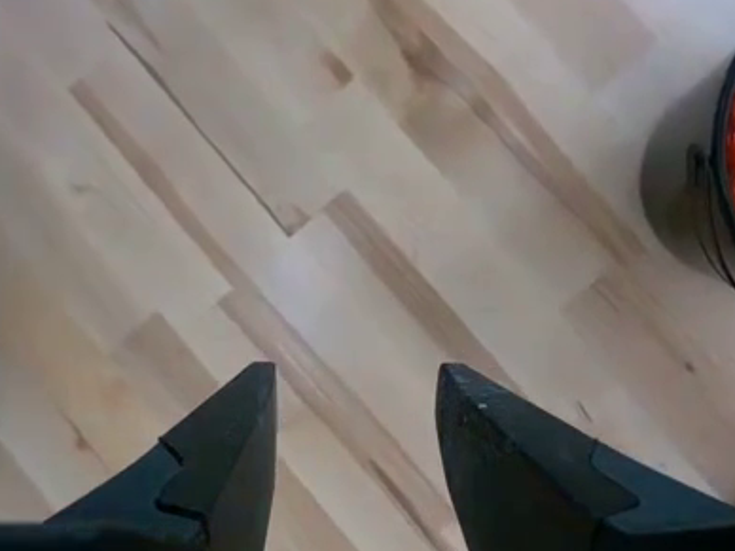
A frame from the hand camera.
The distance between the lens and the spot at (245, 315) is 35.5 centimeters.
The distance between the lens and the spot at (569, 25) is 34.5 centimeters.
The distance between the lens and the spot at (559, 252) is 34.8 centimeters.
The distance between the lens and the spot at (561, 184) is 34.7 centimeters.
The distance between the lens and the spot at (463, 23) is 34.7 centimeters.
The distance between the lens and the spot at (315, 243) is 35.2 centimeters.
The distance between the lens and the spot at (429, 158) is 34.9 centimeters.
